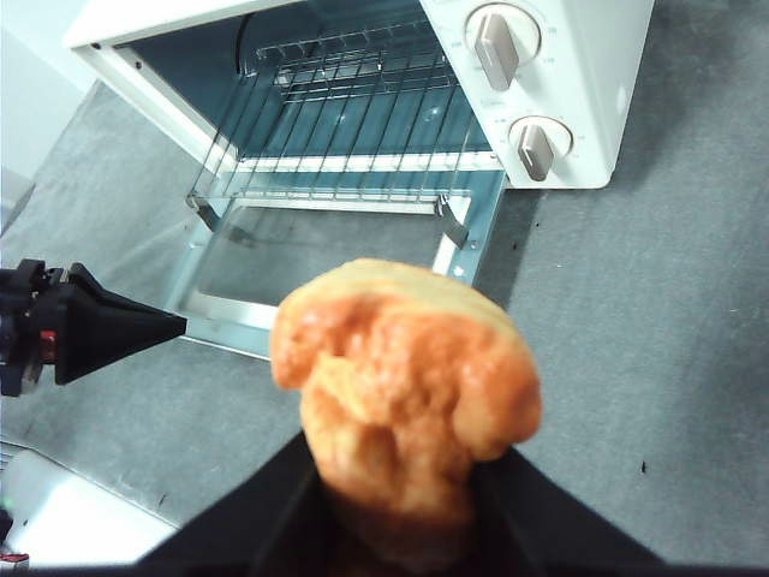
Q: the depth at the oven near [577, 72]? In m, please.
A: 0.265 meters
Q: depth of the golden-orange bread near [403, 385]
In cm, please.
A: 8.2 centimeters
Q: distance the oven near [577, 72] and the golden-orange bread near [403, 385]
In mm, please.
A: 235 millimeters
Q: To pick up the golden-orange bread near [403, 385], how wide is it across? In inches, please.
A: 1.5 inches
